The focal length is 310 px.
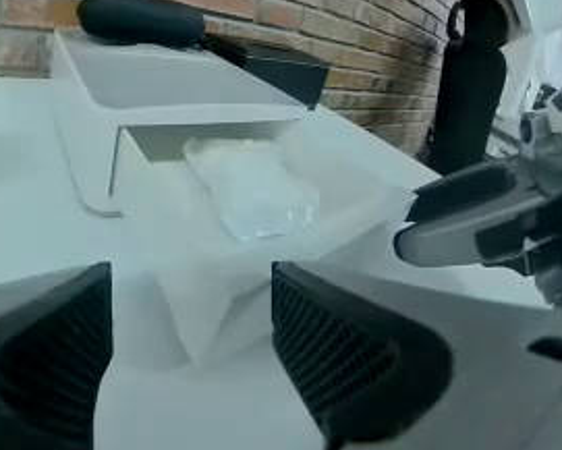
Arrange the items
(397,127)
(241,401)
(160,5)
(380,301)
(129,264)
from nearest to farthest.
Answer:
(380,301), (241,401), (129,264), (160,5), (397,127)

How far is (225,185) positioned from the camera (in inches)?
8.90

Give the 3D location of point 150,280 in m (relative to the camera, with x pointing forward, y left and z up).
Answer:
(0.184, 0.076, -0.037)

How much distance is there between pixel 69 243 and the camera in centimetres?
17.2

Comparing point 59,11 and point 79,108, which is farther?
point 59,11

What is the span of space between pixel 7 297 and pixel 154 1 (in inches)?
13.03

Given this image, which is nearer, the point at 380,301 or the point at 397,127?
the point at 380,301

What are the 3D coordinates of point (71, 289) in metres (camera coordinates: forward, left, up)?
(0.070, 0.050, -0.019)

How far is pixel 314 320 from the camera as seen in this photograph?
8.9 centimetres

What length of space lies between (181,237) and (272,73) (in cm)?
38.9

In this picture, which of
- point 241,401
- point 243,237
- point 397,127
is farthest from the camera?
point 397,127

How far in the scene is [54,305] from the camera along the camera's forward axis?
0.198 ft

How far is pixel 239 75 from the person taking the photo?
12.03 inches

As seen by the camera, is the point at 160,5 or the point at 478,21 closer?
the point at 160,5

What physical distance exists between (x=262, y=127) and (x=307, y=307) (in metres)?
0.21

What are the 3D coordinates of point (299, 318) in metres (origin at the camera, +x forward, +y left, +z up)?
(0.096, -0.006, -0.027)

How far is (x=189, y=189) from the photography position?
9.25 inches

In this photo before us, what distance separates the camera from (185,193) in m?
0.23

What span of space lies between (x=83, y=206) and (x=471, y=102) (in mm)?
1035

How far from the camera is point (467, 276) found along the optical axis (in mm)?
316

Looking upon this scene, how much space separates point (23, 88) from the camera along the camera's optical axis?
0.896 feet

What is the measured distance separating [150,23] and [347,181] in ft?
0.85

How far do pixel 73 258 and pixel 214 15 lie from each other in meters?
0.45
